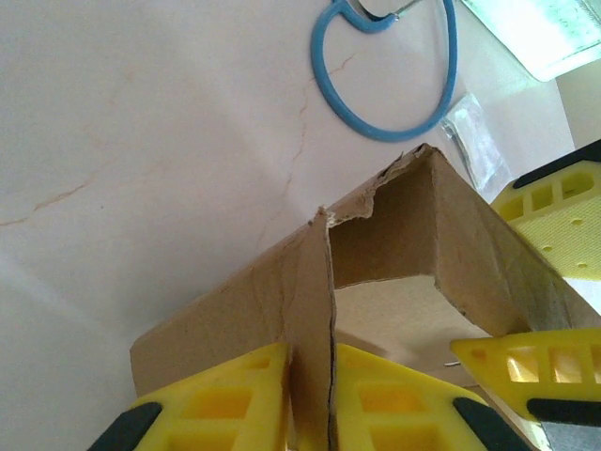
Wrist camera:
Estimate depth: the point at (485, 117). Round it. 41 centimetres.
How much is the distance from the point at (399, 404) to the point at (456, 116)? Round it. 36 centimetres.
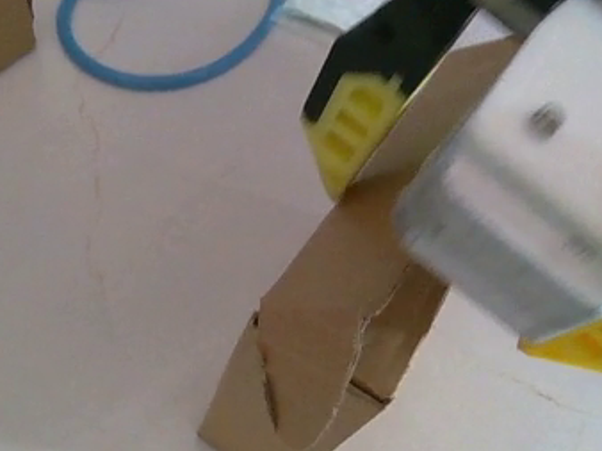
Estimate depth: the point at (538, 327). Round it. 13 centimetres.
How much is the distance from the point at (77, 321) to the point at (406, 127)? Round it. 23 centimetres.
